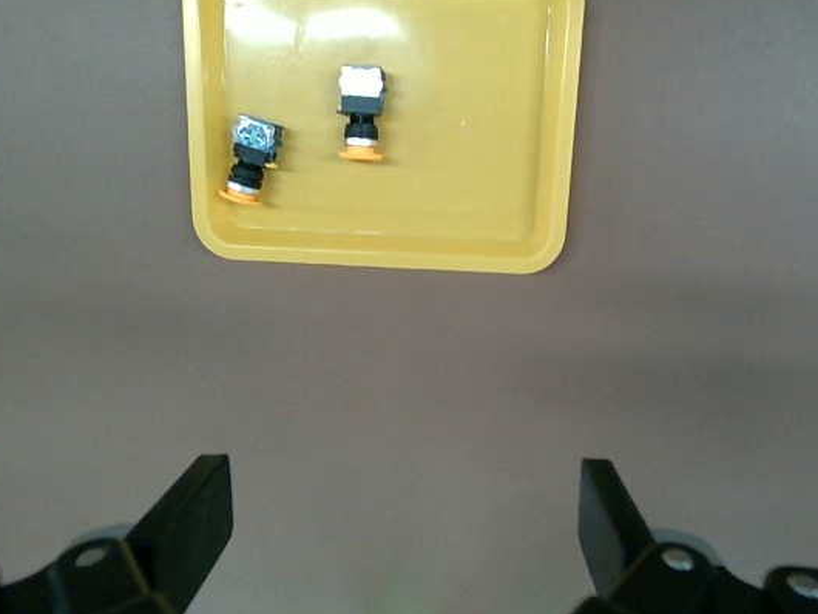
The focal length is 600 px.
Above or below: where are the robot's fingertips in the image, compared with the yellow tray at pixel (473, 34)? Below.
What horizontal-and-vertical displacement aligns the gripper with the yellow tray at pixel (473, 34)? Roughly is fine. 3 cm right; 21 cm up.
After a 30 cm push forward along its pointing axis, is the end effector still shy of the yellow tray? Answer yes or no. Yes.
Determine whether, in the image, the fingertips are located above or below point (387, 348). Below.
